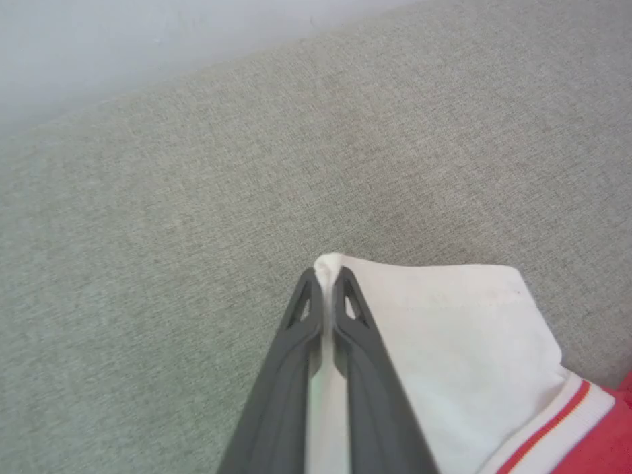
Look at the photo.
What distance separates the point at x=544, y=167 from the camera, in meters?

About 0.172 meters

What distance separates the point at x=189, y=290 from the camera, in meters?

About 0.148 meters

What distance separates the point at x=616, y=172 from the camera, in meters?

About 0.172 meters

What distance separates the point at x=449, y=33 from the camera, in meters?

About 0.215 meters

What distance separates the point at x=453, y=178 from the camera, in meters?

About 0.169 meters

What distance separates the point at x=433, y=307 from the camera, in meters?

About 0.141 meters

